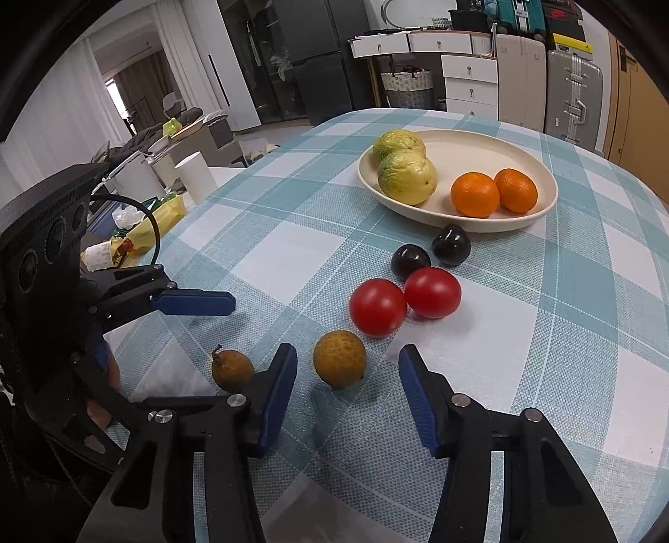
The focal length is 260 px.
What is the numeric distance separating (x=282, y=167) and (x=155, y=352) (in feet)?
0.959

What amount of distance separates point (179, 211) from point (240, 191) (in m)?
0.278

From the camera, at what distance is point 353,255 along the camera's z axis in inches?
7.44

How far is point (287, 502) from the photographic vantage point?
0.092 metres

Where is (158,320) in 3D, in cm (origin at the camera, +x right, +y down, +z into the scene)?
(-17.6, 3.1, 19.2)

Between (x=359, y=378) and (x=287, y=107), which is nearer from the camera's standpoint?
(x=359, y=378)

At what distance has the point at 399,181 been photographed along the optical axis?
18.0cm

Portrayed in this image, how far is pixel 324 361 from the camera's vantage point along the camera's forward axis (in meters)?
0.116

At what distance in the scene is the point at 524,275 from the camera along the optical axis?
146 millimetres

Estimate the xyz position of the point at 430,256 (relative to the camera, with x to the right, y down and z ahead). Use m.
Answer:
(0.059, -0.023, 0.173)

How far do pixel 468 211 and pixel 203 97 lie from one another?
3986mm

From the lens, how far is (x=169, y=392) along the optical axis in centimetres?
14.4

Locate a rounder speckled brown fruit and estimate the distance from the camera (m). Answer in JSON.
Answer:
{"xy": [339, 359], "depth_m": 0.114}

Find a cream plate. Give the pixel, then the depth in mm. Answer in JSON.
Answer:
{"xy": [540, 213], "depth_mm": 140}

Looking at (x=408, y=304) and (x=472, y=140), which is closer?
(x=408, y=304)

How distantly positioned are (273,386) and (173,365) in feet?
0.436

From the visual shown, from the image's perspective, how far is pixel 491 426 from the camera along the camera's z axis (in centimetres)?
6.3

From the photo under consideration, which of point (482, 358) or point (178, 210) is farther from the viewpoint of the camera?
point (178, 210)

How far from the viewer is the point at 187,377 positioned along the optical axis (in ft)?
0.492
